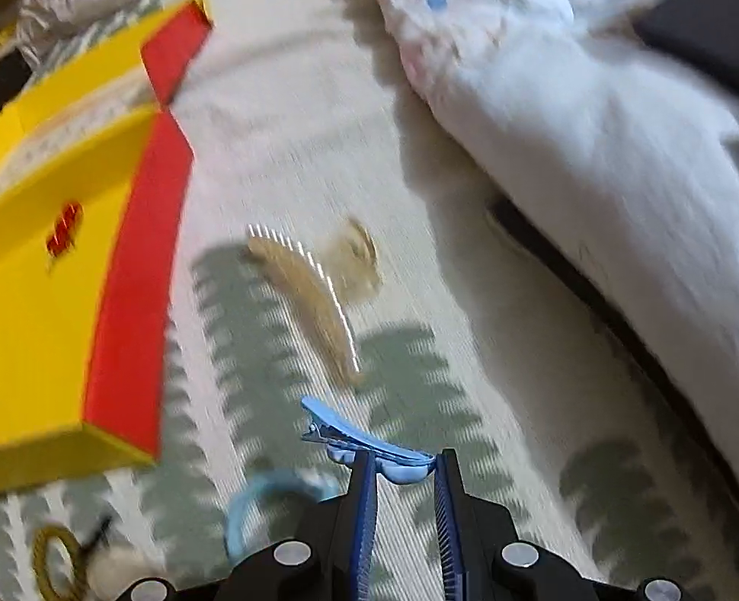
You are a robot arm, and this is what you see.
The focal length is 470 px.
the spot at <353, 500> z-depth: 9 cm
additional distance the spot at <43, 233> beyond the spot at <269, 516>: 18 cm
3D distance between the spot at <113, 412> and the spot at <350, 413>: 11 cm
estimated depth of the spot at <235, 374>: 24 cm
